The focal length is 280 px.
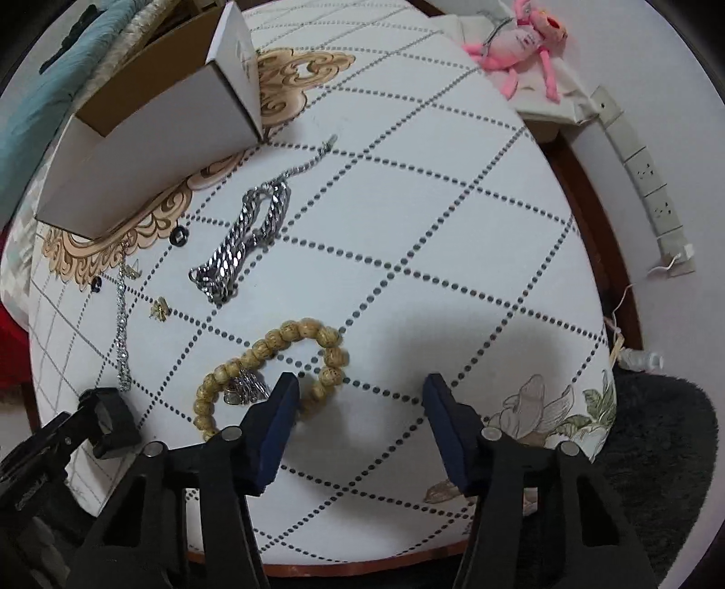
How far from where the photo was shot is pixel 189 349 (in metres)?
0.136

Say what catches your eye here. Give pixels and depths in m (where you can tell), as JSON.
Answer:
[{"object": "wooden bead bracelet", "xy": [276, 362]}, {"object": "blue quilt", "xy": [54, 76]}, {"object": "power strip", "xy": [643, 167]}, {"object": "pink plush toy", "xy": [525, 41]}, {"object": "round table", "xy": [431, 226], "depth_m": 0.132}, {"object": "thick silver chain", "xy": [247, 239]}]

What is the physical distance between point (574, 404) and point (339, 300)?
0.471 ft

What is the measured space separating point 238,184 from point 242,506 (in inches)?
6.24

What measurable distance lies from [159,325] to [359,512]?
15.7 cm

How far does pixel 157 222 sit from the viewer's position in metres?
0.146

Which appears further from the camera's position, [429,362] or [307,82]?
[307,82]

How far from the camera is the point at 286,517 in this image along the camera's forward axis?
12.2 cm

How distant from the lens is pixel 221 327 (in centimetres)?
13.5

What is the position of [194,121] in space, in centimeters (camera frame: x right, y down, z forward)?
(-9.1, -10.2, 10.7)

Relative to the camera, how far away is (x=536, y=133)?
1.519ft

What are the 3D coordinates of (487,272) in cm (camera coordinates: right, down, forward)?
(6.3, -1.8, 12.8)

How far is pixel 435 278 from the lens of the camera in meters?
0.129

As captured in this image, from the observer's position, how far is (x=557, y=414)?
0.384 ft

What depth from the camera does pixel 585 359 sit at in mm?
118

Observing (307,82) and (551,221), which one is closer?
(551,221)

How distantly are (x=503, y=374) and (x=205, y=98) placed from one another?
206mm
